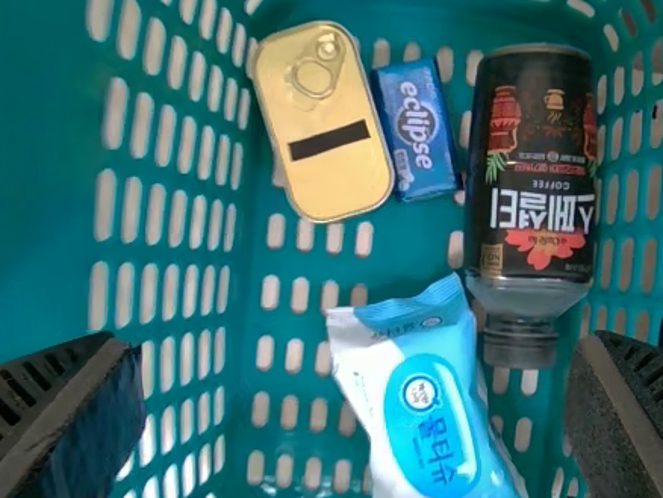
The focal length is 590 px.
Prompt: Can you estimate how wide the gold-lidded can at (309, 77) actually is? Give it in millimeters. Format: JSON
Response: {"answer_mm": 55}

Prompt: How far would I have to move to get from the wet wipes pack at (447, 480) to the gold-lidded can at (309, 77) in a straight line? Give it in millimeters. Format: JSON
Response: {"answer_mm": 221}

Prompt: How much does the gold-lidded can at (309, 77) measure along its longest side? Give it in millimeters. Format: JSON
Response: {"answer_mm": 101}

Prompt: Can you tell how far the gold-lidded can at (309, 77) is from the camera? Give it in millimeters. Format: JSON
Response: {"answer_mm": 304}

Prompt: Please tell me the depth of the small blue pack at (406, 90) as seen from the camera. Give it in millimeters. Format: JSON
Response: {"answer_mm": 329}

